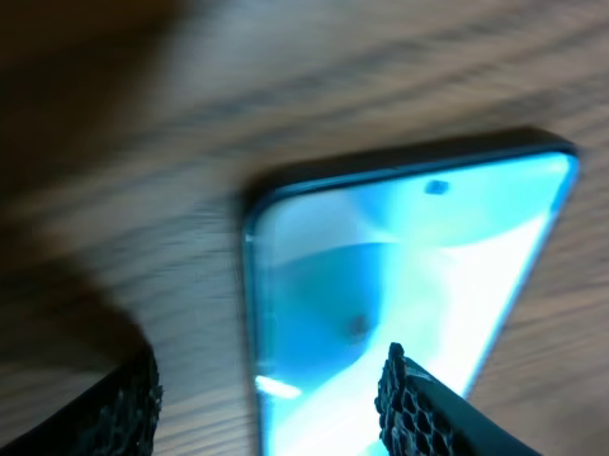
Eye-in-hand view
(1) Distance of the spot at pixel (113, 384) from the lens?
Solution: 0.073m
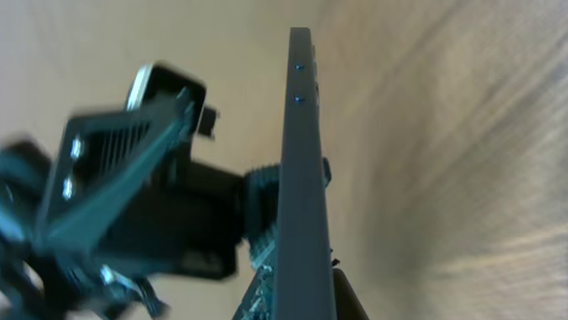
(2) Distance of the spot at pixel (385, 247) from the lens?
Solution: 0.469m
